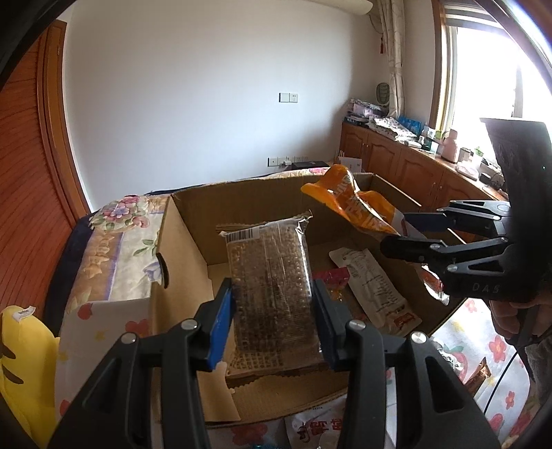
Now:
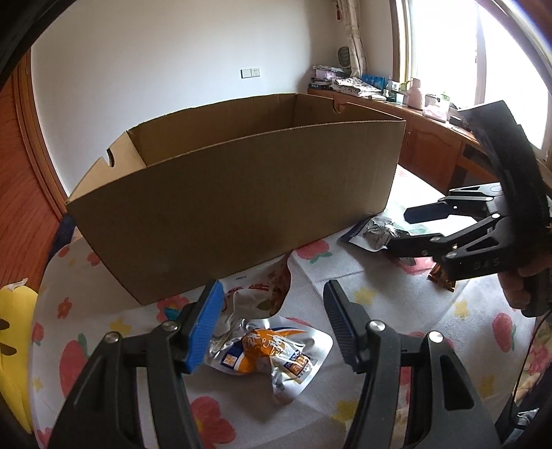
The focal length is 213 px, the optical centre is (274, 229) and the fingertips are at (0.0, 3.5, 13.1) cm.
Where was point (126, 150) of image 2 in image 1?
[174, 229]
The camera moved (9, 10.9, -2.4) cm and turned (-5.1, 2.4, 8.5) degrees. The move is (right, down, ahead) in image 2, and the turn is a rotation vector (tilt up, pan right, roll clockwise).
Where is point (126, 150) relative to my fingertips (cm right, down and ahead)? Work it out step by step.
In image 1: (174, 229)
Lens distortion: too large to triangulate
Depth by eye: about 22.5 cm
Right of the camera: about -20.2 cm
Down from the camera: about -10.8 cm
Offset = (right, down, depth) - fingertips = (-20.2, -10.8, 22.5) - (0.0, 3.5, 13.1) = (-20.2, -14.3, 9.4) cm
If I closed now, would that point be between the fingertips? no
